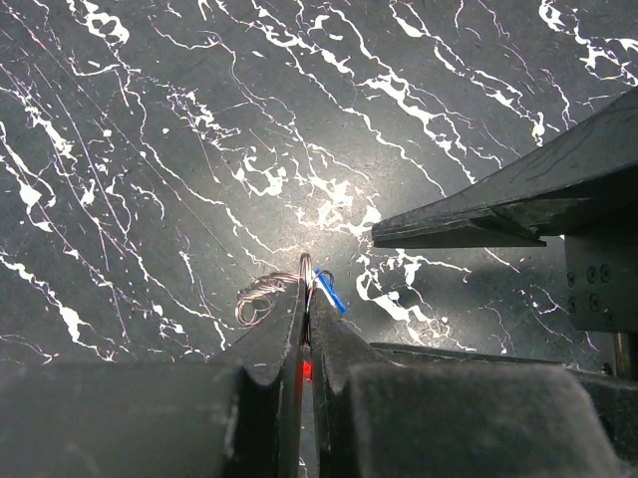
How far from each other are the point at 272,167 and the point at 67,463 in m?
0.300

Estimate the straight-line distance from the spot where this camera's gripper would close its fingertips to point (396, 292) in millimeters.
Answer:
172

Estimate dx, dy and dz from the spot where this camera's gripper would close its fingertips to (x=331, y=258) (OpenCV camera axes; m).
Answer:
(0.017, -0.006, 0.159)

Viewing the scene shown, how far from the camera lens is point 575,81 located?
0.330 meters

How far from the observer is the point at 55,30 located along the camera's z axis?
33.4 centimetres

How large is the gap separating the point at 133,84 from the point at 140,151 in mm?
61

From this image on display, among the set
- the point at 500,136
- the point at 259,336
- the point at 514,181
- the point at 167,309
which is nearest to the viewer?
the point at 259,336

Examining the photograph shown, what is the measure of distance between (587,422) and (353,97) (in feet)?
1.071

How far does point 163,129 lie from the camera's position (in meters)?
0.323

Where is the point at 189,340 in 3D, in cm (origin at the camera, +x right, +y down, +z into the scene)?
(-9.4, 7.6, 30.0)

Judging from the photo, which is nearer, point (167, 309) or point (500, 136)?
point (167, 309)

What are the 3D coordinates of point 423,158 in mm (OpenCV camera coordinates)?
(91, -68, 320)

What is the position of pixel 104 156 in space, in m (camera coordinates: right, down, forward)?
(-0.171, -0.070, 0.319)

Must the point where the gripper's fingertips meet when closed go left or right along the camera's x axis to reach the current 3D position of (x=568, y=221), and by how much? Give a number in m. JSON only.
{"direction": "right", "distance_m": 0.089}

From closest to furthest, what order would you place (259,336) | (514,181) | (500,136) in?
(259,336)
(514,181)
(500,136)

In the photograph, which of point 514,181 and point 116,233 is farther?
point 116,233

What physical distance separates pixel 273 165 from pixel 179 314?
0.139m

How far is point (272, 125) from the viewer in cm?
32.3

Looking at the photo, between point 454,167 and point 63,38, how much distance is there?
35.1 cm

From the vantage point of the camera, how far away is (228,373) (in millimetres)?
35

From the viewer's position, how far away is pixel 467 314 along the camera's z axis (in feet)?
0.996

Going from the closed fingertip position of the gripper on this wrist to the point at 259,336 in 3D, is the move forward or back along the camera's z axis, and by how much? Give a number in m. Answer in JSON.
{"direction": "back", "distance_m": 0.059}

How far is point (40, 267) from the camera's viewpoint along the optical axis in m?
0.307

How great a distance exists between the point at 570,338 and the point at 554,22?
27.0 cm

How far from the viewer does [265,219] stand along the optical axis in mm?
313

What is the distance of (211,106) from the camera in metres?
0.325

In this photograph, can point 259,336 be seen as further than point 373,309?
No
